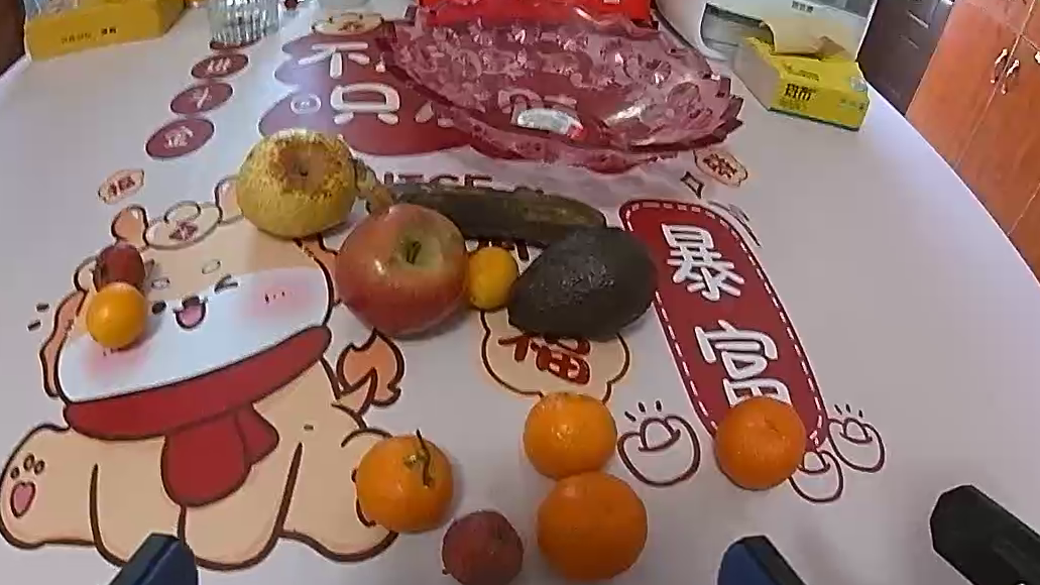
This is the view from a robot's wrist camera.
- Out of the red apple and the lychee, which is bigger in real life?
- the red apple
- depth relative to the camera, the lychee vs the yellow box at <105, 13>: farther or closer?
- closer
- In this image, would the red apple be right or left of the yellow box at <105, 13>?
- right
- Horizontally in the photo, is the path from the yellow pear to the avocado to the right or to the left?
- right
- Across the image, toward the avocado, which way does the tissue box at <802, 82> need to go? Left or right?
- left
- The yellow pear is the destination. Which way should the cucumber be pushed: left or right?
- left
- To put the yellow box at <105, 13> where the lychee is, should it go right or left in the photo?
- right
